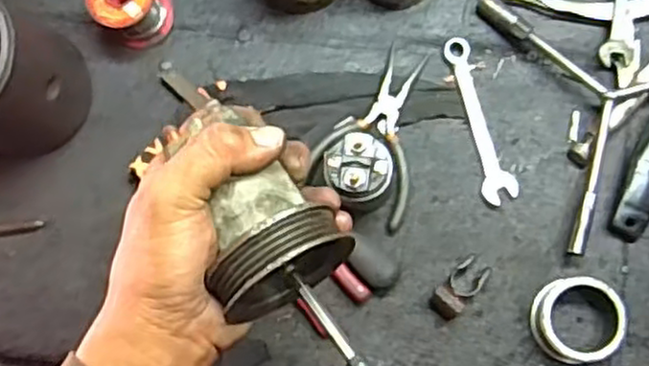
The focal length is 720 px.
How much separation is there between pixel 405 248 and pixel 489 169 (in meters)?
0.092

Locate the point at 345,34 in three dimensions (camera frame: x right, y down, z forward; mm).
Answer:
(18, -127, 618)

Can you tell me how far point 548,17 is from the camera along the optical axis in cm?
60.2

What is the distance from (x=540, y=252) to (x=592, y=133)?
10.6 cm

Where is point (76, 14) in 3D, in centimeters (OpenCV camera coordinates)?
(-21.6, -14.6, 63.7)

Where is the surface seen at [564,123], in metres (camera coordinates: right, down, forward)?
(0.197, -0.049, 0.585)

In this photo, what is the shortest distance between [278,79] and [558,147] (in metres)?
0.236

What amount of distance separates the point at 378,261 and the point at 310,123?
0.414 ft

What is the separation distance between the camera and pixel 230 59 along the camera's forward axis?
61.5 cm

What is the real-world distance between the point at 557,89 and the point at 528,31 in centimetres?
5.5

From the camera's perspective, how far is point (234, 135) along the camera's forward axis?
33.2 centimetres

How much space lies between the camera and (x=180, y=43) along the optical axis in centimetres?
62.1

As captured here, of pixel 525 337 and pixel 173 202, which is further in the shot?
pixel 525 337

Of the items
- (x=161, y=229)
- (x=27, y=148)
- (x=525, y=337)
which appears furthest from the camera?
(x=27, y=148)

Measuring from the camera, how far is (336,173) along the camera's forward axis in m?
0.519

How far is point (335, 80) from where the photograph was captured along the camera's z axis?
60.4 centimetres

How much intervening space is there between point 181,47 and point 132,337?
0.346 metres

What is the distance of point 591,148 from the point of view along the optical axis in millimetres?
561

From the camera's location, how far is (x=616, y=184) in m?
0.571

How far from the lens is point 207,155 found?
32.5cm

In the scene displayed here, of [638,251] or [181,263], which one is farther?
[638,251]

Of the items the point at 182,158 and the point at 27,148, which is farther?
the point at 27,148

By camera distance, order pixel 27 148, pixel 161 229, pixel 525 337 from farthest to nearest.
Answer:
1. pixel 27 148
2. pixel 525 337
3. pixel 161 229
